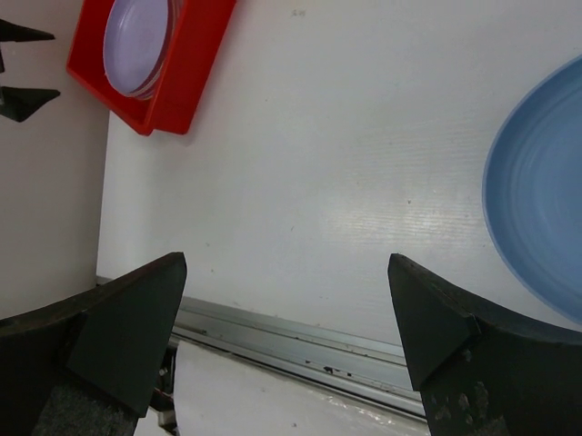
### What depth does the camera see the spot at pixel (366, 245) at?
0.36 meters

### What depth does the camera see the spot at pixel (158, 308) at?
0.12 meters

### What depth does the camera see the spot at pixel (316, 226) at?
0.40 meters

### What depth does the camera see the spot at pixel (176, 152) at?
0.60 meters

### What depth does the camera see the spot at pixel (456, 421) at?
0.08 meters

